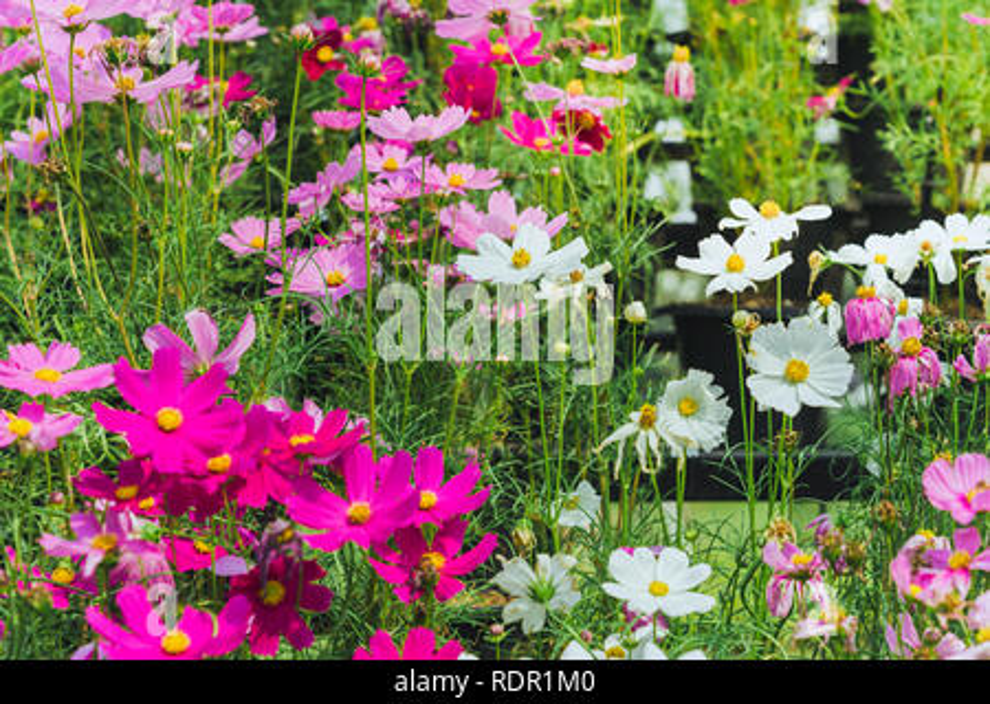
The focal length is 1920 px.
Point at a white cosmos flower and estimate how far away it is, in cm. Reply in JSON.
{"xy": [522, 258], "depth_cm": 108.9}
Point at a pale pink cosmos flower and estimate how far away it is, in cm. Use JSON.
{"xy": [203, 344], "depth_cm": 108.0}
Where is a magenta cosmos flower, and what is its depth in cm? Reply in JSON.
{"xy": [163, 636], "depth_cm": 94.9}
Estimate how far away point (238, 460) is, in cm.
97.7
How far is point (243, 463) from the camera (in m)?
0.976
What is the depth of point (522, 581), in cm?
104.5
